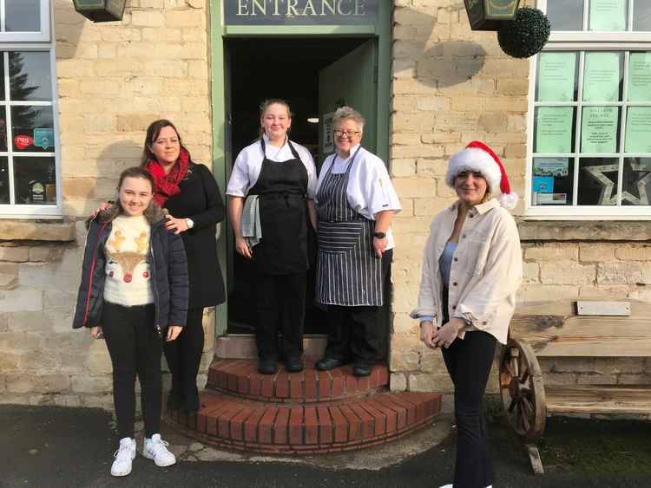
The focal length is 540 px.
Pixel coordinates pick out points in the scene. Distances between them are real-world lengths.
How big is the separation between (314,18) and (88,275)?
236cm

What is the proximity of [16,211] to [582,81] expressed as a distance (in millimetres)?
4259

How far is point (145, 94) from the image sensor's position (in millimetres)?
3766

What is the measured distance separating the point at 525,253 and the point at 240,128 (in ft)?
20.6

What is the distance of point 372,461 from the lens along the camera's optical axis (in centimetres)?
329

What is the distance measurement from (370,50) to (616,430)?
3184 mm

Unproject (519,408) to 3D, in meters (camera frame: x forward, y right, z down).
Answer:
(3.41, 1.22, 1.04)

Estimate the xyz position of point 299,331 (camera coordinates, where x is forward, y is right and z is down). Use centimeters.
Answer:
(384, -19, 62)

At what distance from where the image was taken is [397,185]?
3.76 metres

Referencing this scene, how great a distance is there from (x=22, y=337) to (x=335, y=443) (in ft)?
8.01

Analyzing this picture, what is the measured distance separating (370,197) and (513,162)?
105 cm

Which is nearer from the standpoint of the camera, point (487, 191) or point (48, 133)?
point (487, 191)

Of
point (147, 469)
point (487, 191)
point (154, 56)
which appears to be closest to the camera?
point (487, 191)

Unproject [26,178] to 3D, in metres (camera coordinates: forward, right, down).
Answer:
(4.08, -2.25, -0.49)

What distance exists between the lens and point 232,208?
3.67m

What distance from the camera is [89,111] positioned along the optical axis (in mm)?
3777

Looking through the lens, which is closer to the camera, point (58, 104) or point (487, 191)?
point (487, 191)

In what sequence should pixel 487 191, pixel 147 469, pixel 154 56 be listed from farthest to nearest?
pixel 154 56 → pixel 147 469 → pixel 487 191

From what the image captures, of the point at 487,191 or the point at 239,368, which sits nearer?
the point at 487,191

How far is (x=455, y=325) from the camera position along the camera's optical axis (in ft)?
8.35

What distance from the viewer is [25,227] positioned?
3.84 metres

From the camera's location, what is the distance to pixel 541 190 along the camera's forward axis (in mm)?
3980

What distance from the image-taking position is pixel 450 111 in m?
3.72
